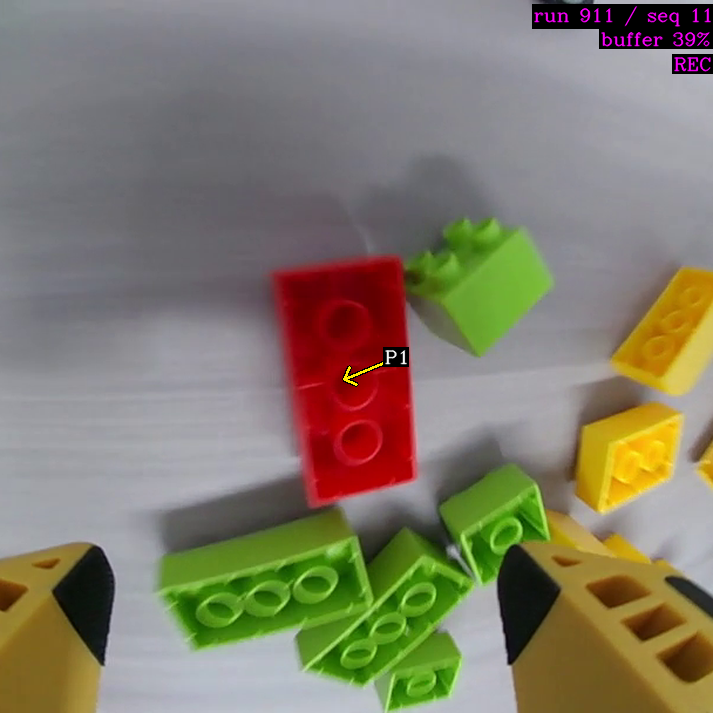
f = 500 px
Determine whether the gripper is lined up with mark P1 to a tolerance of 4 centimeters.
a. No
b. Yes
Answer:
b.
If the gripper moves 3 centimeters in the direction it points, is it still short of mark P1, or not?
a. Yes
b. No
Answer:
a.
